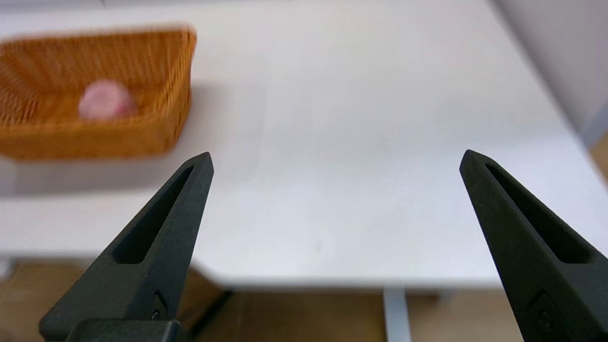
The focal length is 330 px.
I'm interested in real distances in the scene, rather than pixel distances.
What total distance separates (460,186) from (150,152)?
14.29 inches

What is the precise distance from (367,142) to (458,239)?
15.3 centimetres

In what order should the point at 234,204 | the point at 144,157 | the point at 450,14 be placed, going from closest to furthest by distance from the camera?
the point at 234,204
the point at 144,157
the point at 450,14

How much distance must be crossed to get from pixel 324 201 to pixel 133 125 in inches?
8.49

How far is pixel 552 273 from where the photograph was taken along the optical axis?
0.249 feet

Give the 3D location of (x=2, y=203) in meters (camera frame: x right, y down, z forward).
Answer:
(-0.352, 0.038, 0.380)

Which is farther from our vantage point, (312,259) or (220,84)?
(220,84)

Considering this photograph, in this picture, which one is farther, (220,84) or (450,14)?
(450,14)

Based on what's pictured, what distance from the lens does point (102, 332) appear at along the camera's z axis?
6.0 cm

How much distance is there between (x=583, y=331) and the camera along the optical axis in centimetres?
6.7

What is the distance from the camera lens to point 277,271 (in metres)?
0.303

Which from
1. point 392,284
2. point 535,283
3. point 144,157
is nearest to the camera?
point 535,283

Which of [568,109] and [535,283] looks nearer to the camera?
[535,283]

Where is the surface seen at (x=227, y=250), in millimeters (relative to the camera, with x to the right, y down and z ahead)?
(-76, 79, 321)

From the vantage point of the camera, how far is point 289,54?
541mm

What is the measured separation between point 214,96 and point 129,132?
0.527ft

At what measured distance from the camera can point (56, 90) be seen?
49.8 centimetres

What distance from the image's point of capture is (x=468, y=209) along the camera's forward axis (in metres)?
0.332

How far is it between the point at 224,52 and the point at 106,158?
10.46 inches

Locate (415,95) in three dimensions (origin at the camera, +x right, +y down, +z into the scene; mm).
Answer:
(155, -105, 452)

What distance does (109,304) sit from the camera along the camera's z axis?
6.7 centimetres

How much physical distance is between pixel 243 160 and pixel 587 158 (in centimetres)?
39.5

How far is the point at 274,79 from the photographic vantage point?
19.65 inches
